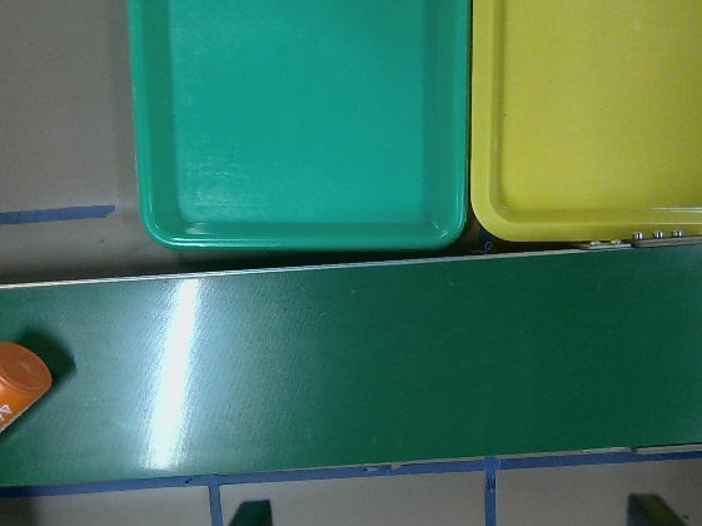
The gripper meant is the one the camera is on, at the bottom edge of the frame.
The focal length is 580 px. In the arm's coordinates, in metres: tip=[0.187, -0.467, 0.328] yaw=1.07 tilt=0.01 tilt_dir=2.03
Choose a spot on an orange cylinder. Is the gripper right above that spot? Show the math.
Orange cylinder: pixel (26, 378)
Spot straight below the gripper: (417, 344)
Error right in the picture ≈ -0.270 m
Error up in the picture ≈ -0.013 m
Picture right, in the arm's axes = (cos(yaw), sin(yaw)) = (cos(1.07), sin(1.07)) = (0.480, 0.877)
Picture up, in the arm's axes = (-sin(yaw), cos(yaw)) = (-0.877, 0.480)
Move = error right * picture right + error up * picture up = -0.270 * (0.480, 0.877) + (-0.013) * (-0.877, 0.480) = (-0.118, -0.243) m
New position = tip + move = (0.187, -0.467) + (-0.118, -0.243) = (0.069, -0.710) m
Length of the move = sqrt((-0.118)^2 + (-0.243)^2) = 0.270 m
Lined up (within 0.02 m)? 0.270 >= 0.02, so no
